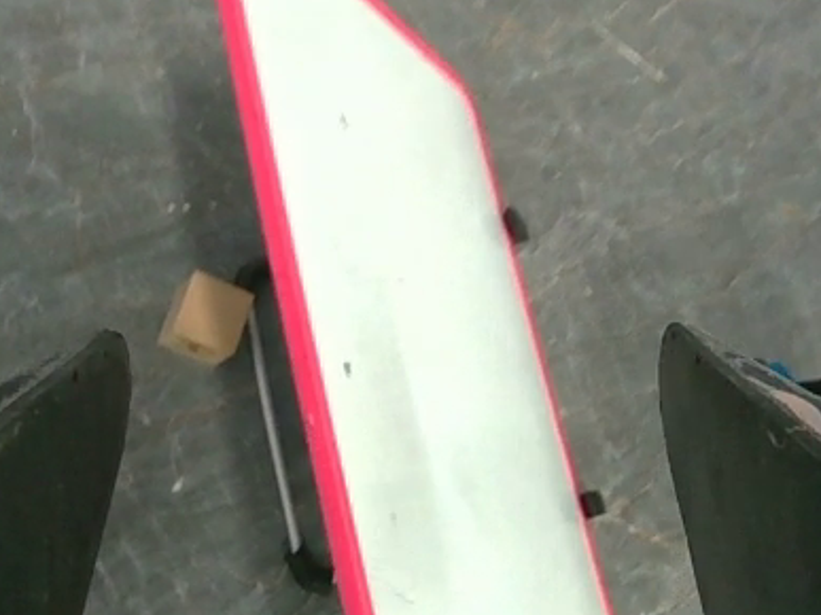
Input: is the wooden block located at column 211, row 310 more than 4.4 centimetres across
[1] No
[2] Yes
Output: [1] No
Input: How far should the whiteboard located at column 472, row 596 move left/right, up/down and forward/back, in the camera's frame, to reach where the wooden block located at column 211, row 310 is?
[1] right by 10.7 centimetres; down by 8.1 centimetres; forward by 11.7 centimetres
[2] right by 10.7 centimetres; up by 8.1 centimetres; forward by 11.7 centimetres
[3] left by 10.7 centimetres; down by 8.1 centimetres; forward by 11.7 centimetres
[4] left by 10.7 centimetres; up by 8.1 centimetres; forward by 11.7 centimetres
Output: [4] left by 10.7 centimetres; up by 8.1 centimetres; forward by 11.7 centimetres
